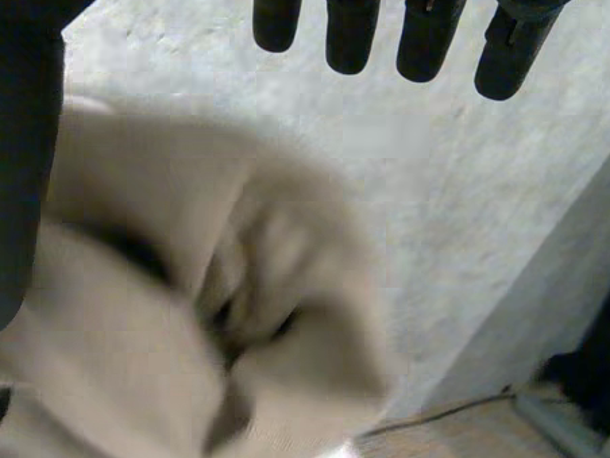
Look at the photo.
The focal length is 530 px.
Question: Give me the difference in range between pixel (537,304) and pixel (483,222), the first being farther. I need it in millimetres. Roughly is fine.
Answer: 256mm

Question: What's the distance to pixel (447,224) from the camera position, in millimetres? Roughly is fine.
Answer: 941mm

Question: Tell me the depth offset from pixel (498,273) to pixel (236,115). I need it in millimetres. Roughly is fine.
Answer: -440mm

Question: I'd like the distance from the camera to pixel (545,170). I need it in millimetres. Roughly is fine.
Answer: 997mm

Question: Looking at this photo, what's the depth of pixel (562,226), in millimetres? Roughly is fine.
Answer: 1115mm

